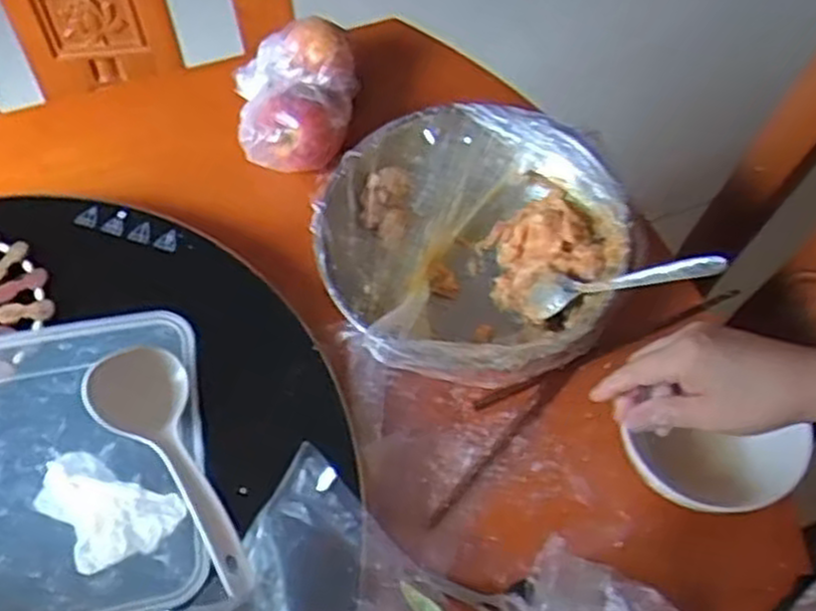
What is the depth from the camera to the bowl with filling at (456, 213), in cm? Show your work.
Opposite edges: (312, 240), (631, 240)
Actual size across the view ~ 27.8 cm
Apparent size = 631 - 312 = 319 px
Focal length ~ 800 px
Distance from the camera = focal length * actual size / apparent size = 800 * 27.8 / 319 = 69.7 cm
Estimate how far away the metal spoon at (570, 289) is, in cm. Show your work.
Opposite edges: (526, 308), (724, 256)
Actual size across the view ~ 16.5 cm
Apparent size = sqrt((724 - 526)**2 + (308 - 256)**2) = 205 px
Distance from the camera = focal length * actual size / apparent size = 800 * 16.5 / 205 = 64.4 cm
